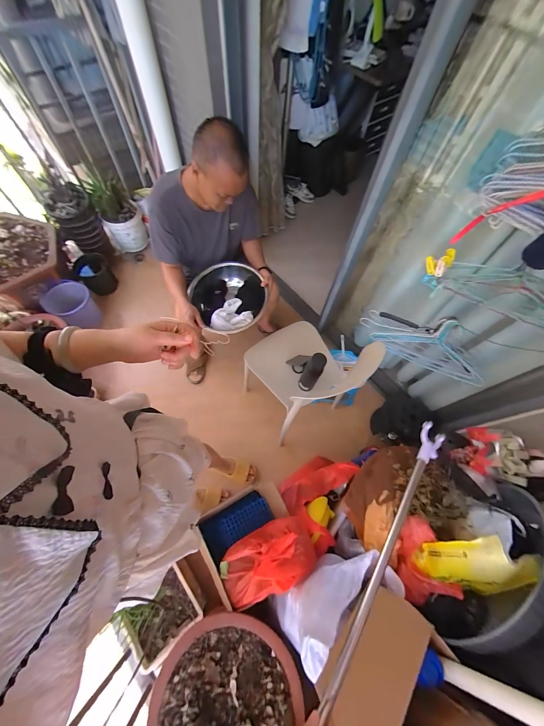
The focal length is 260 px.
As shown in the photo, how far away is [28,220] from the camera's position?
50.61 inches

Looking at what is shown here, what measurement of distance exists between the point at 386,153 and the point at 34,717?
48.10 inches

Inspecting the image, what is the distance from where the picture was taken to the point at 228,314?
113.3 cm

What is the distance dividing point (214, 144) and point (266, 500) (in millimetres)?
1207

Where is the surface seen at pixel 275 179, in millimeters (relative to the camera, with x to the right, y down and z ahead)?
(21, -1046, 1506)

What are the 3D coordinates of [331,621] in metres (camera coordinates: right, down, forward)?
(0.149, 0.643, 0.657)

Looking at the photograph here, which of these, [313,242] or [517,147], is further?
[313,242]

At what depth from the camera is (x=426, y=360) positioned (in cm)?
107.5

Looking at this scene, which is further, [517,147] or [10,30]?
[10,30]

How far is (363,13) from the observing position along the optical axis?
1424 millimetres

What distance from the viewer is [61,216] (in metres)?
1.336

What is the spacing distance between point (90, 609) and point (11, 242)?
162.5cm

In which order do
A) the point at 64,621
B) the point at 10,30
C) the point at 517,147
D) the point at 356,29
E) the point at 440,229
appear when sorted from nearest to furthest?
the point at 64,621 → the point at 517,147 → the point at 440,229 → the point at 10,30 → the point at 356,29

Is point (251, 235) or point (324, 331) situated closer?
point (251, 235)

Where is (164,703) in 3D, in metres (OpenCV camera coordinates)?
(-0.292, 0.926, 0.717)

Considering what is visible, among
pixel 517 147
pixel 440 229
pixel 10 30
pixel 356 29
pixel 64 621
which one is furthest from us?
pixel 356 29

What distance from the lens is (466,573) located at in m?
0.647

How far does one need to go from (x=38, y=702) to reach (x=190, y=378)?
1.291 metres

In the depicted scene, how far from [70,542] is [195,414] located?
123.4 cm

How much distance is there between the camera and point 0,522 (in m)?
0.174

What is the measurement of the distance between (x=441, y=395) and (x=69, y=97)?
236.2 centimetres

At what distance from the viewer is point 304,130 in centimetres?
165.7

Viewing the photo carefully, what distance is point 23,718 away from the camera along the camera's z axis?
0.180 m
